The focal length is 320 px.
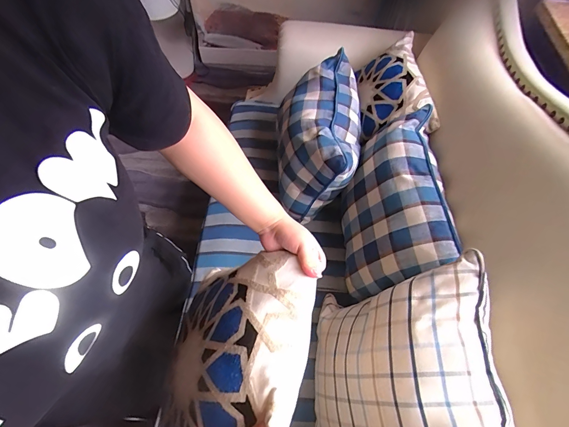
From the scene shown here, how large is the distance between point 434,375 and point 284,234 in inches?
13.00

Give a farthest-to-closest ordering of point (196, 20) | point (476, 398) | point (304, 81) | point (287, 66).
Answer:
point (196, 20), point (287, 66), point (304, 81), point (476, 398)

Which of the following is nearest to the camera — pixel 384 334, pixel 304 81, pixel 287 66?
pixel 384 334

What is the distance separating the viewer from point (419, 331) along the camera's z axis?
548 mm

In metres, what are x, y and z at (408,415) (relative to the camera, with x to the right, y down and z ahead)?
(0.198, 0.322, 0.513)

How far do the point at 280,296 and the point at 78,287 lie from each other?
0.284 m

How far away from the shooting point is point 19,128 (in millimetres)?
192

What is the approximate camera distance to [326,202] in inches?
38.35

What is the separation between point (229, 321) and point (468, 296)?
41.7 centimetres

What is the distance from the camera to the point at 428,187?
75.4 centimetres

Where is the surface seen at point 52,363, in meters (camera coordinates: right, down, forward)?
(-0.166, 0.108, 0.230)

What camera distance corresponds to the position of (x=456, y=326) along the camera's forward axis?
54.8 centimetres

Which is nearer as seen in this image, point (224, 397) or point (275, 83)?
point (224, 397)

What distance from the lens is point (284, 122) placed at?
3.204 ft

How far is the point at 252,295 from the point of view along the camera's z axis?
1.616 ft

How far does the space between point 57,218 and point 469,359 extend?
590 mm

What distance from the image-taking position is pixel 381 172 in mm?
826

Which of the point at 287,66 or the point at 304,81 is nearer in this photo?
the point at 304,81

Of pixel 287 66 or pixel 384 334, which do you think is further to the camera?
pixel 287 66

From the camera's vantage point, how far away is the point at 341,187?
90.0 centimetres

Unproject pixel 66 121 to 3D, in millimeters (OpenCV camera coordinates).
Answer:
(-142, -60, 209)

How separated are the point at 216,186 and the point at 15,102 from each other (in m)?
0.307

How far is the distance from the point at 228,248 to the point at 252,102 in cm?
66.8
